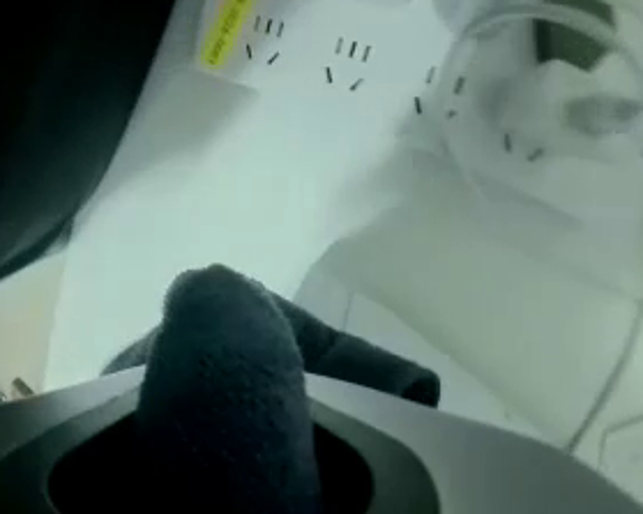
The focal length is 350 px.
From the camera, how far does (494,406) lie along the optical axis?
24.5 centimetres

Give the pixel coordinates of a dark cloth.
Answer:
(229, 404)

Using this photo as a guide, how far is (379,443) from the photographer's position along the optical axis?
0.250 ft

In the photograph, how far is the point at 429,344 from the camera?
0.235 m

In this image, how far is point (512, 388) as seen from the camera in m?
0.234

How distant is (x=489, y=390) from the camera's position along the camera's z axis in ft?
0.785
